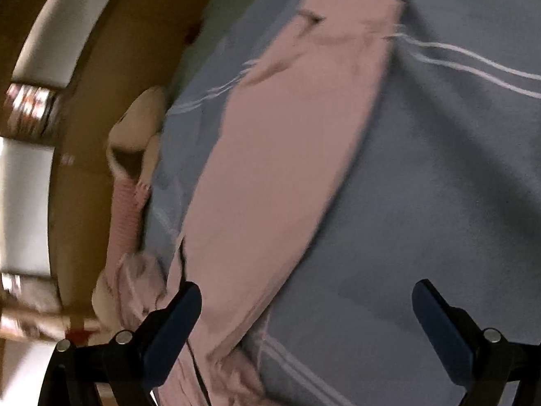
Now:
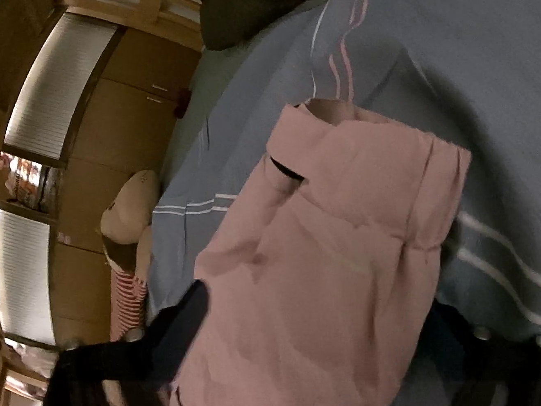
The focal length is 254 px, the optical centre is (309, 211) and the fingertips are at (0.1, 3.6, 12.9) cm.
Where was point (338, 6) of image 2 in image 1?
out of view
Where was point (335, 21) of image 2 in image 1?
out of view
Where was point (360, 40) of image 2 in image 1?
out of view
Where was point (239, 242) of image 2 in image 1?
[270, 65]
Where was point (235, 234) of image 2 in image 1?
[266, 64]
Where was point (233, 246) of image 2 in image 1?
[264, 70]
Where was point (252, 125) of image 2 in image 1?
[278, 19]
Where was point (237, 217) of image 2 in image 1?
[268, 56]
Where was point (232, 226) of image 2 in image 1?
[262, 64]
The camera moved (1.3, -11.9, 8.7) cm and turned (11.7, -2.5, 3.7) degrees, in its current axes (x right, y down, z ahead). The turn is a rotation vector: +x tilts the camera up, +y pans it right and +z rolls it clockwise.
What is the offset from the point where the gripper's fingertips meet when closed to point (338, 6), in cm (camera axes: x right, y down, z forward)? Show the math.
Same point in image 1: out of view, so can't triangulate
Depth by eye ≈ 18.7 cm
Right of the camera ≈ 2.9 cm
Down from the camera ≈ -20.1 cm
Offset = (right, down, depth) - fingertips = (2.9, -20.1, 18.7) - (0.1, 3.6, 12.9) = (2.8, -23.7, 5.8) cm
Between the fingers? no
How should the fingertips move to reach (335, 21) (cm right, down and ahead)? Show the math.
Same point in image 1: out of view, so can't triangulate
Depth by eye ≈ 18.2 cm
Right of the camera ≈ 2.4 cm
Down from the camera ≈ -17.3 cm
Offset = (right, down, depth) - fingertips = (2.4, -17.3, 18.2) - (0.1, 3.6, 12.9) = (2.3, -20.9, 5.3) cm
Between the fingers? no
